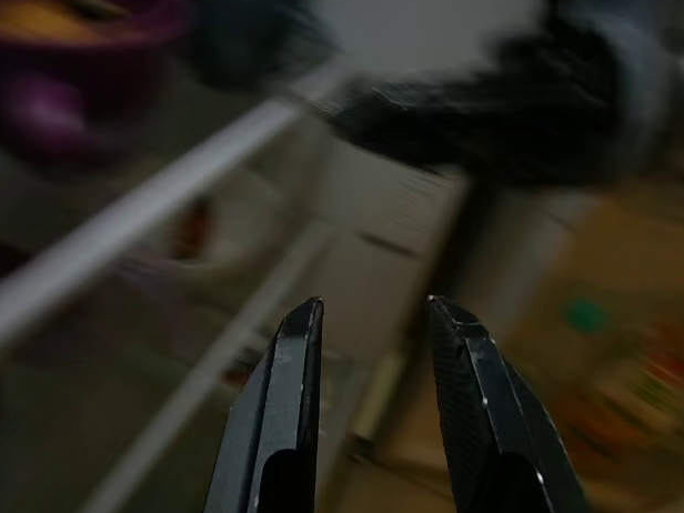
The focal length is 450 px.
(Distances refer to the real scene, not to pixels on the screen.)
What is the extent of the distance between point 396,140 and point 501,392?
0.087 metres

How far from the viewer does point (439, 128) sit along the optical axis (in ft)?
0.436

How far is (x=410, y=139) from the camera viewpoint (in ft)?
0.449

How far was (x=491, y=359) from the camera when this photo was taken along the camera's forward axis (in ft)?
0.268

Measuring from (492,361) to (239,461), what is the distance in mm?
47

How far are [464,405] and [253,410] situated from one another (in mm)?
38

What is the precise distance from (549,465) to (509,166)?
0.331ft

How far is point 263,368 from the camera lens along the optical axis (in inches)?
3.24

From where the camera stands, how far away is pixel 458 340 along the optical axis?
0.088 m

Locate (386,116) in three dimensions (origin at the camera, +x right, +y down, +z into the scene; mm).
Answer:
(14, -43, 135)

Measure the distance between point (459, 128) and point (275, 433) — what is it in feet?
0.335

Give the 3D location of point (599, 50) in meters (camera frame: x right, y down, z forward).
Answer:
(0.082, -0.066, 0.140)

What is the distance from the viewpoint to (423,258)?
45.5 cm

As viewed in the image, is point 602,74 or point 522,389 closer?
point 522,389

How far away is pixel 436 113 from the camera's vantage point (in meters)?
0.131

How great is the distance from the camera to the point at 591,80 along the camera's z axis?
0.139m

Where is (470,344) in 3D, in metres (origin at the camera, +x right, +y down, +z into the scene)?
(0.025, 0.017, 0.086)

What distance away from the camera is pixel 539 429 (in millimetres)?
69

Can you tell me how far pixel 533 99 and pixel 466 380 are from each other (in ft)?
0.308
